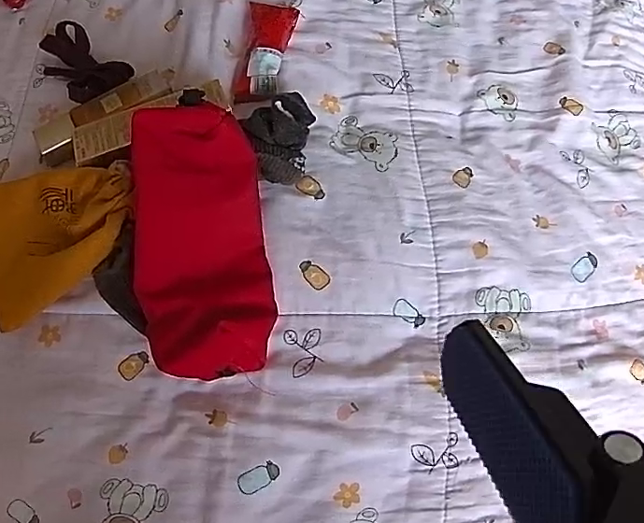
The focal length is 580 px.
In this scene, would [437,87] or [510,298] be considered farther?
[437,87]

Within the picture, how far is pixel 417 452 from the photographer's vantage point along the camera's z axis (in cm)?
37.7

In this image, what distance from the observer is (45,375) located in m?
0.369

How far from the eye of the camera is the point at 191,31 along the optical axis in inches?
19.01

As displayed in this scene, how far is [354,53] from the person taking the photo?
0.496m

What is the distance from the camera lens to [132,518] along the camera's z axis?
0.339m

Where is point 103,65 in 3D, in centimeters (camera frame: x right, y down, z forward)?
(-19.0, -17.0, 45.4)

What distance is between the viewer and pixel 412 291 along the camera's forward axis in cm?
42.3

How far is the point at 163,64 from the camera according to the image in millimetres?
475

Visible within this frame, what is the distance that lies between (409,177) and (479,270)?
9.2 cm

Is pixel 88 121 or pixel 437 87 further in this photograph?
pixel 437 87

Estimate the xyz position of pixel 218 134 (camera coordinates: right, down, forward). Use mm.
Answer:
(-69, -84, 373)

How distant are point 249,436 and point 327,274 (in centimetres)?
12.9

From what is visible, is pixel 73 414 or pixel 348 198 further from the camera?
pixel 348 198

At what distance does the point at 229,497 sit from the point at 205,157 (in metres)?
0.229

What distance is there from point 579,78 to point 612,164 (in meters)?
0.094

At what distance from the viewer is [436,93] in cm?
48.8

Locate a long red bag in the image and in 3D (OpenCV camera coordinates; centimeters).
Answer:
[202, 233], at (-8.0, -1.9, 37.9)
